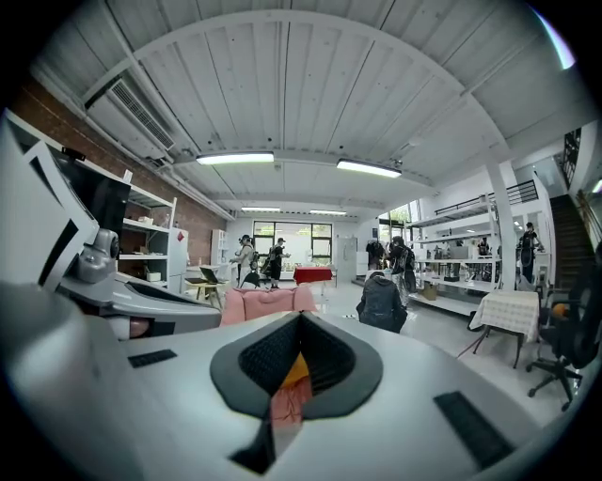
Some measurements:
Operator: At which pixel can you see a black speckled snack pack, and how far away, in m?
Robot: I can't answer that: there isn't a black speckled snack pack in the photo.
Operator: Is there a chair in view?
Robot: Yes
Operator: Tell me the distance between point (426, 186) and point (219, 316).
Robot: Around 4.01m
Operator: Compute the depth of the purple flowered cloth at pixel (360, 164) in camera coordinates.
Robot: I don't see a purple flowered cloth.
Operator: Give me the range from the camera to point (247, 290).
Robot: Around 0.99m
